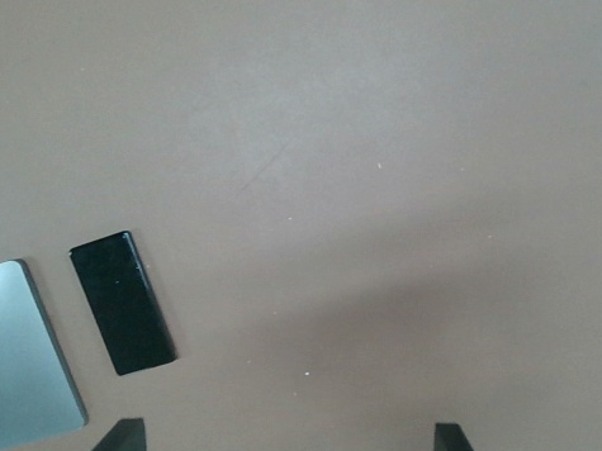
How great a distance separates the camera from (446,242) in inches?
21.22

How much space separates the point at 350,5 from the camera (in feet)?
1.704

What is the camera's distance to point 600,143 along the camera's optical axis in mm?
516

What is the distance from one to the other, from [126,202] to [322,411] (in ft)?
1.083

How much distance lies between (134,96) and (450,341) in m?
0.443

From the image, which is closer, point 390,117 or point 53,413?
point 390,117

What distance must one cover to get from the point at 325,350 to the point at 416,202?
0.199m

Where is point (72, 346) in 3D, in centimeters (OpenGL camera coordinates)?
(-26.8, -14.3, -58.1)

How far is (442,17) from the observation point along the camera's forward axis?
1.687 ft

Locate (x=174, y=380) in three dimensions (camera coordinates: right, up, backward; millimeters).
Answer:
(-149, -184, -578)

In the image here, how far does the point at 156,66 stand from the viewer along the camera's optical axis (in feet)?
1.769

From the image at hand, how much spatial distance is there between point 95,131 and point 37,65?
0.090 meters

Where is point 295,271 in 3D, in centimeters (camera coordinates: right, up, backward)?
(-0.5, -5.3, -55.4)

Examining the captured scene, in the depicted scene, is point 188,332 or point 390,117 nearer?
point 390,117

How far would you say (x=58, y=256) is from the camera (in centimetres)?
57.0

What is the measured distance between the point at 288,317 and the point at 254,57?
0.286 meters

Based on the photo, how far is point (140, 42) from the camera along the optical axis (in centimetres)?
53.8

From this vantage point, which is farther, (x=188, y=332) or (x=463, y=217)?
(x=188, y=332)

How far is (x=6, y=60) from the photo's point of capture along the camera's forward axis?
1.801 feet

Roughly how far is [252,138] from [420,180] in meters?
0.187

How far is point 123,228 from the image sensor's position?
561mm
